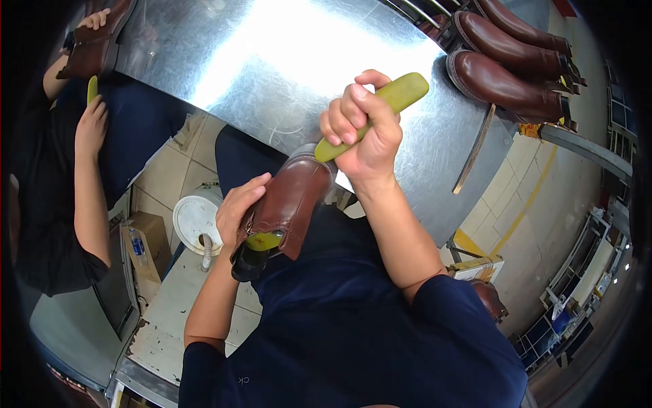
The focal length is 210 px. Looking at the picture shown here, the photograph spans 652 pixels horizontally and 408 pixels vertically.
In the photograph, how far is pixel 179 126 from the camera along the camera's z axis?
1.295 ft

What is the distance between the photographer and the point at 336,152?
0.242 metres

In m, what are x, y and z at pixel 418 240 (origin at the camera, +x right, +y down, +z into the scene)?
(0.132, 0.044, 0.285)

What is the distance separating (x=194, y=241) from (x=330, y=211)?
0.736 meters

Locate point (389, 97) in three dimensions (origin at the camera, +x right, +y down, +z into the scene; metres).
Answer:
(0.064, -0.119, 0.191)

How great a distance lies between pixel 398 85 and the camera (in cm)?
18.3

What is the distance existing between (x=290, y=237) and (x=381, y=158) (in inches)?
4.87

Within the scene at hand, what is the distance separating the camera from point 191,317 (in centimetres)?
29.2

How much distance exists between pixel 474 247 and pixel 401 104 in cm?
172.1

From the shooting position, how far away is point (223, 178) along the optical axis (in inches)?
16.31

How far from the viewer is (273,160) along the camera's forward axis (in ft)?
1.327

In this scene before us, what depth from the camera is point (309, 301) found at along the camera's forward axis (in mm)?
310

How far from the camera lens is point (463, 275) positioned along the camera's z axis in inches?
22.69

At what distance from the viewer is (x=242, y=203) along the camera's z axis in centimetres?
23.3

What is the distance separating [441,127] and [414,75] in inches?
5.94

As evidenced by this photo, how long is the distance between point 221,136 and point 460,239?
66.34 inches

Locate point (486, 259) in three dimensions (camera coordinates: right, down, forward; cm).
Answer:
(60.6, 19.0, 61.2)

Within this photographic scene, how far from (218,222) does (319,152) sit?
0.165 metres
